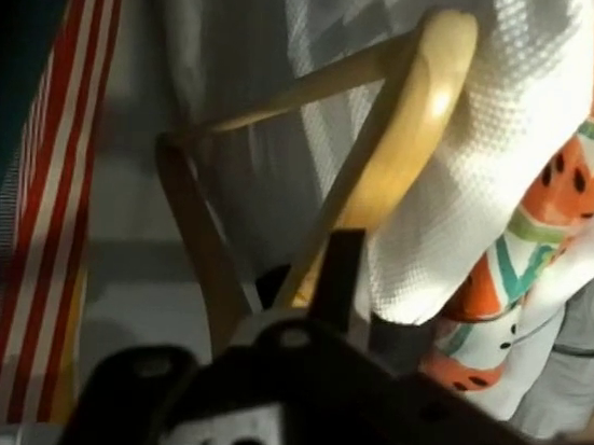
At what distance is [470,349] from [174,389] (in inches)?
8.07

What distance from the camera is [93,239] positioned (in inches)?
23.38

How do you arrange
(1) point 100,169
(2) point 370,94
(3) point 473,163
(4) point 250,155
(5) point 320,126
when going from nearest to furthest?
(3) point 473,163
(2) point 370,94
(5) point 320,126
(4) point 250,155
(1) point 100,169

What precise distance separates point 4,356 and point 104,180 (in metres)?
0.166

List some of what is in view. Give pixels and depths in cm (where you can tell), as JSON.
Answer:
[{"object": "pale wooden hanger", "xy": [398, 148]}, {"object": "white textured shirt", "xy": [511, 94], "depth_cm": 18.0}]

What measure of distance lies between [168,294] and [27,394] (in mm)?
155

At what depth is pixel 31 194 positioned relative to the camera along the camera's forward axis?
458 millimetres

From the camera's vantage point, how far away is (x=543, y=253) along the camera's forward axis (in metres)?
0.255

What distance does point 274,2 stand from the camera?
38.0 cm

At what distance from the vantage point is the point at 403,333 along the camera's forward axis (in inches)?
11.40

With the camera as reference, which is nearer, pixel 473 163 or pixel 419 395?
pixel 419 395

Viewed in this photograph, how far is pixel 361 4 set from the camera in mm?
255

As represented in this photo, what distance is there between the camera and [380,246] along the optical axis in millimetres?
276

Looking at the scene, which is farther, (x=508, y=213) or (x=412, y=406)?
(x=508, y=213)

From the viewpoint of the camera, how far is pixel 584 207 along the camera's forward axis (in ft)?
0.762

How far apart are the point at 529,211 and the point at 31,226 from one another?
30.6 cm

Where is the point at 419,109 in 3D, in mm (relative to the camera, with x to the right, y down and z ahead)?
(27, -25, 173)

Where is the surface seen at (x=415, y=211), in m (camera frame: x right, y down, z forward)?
(0.036, -0.003, 0.239)
